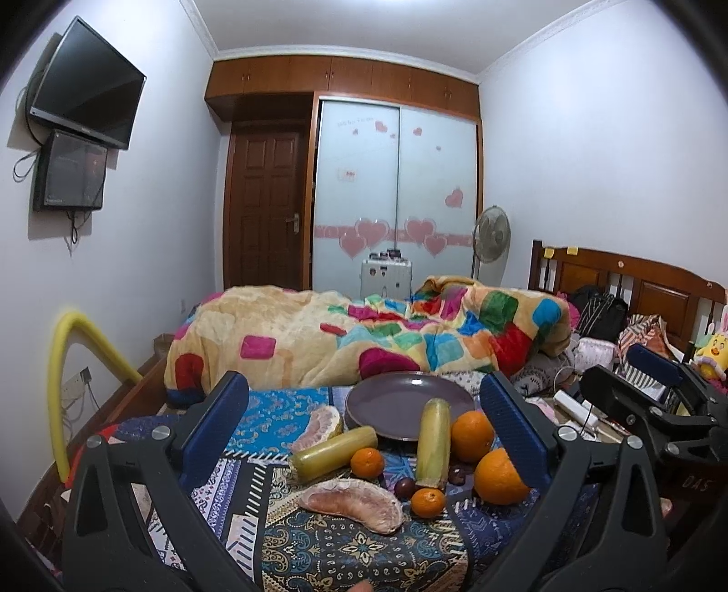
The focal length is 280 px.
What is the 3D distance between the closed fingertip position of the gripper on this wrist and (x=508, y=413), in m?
0.070

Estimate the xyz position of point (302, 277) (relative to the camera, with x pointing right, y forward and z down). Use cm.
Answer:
(-49.1, 217.9, -12.9)

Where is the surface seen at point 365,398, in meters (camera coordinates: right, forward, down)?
(0.000, 0.413, 0.163)

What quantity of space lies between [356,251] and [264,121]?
1.742 meters

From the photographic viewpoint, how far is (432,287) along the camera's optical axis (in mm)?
1322

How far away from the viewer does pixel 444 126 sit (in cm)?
210.4

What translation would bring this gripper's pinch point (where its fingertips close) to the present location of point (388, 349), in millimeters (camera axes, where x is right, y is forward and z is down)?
(60, 581, 110)

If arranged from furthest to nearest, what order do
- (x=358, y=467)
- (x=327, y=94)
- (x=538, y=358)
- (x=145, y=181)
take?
1. (x=327, y=94)
2. (x=145, y=181)
3. (x=538, y=358)
4. (x=358, y=467)

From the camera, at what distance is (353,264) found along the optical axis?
2.247 meters

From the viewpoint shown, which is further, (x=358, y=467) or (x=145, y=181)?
(x=145, y=181)

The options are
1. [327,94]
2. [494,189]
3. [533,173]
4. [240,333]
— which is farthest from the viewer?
[494,189]

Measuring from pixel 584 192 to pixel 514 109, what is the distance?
99.5 centimetres

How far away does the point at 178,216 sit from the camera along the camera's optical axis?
169.6 centimetres

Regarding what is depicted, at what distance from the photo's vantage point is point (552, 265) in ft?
4.842

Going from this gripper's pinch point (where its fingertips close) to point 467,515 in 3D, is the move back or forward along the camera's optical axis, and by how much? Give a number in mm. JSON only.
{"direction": "forward", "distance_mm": 61}

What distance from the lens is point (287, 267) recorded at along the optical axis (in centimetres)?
270.1

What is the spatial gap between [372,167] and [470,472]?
2232mm

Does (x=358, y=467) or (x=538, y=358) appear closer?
(x=358, y=467)

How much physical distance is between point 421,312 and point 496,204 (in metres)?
1.452

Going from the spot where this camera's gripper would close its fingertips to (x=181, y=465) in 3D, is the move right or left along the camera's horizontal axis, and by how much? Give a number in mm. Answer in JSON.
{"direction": "left", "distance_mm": 53}

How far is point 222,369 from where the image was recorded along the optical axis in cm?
63.5

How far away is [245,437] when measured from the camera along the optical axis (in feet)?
1.021

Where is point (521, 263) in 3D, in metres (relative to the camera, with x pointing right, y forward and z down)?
(1.146, 1.820, -0.216)

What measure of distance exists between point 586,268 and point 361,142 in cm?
188.6

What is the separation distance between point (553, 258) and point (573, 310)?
0.458 m

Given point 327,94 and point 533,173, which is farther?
point 327,94

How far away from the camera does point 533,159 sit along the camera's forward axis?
61.31 inches
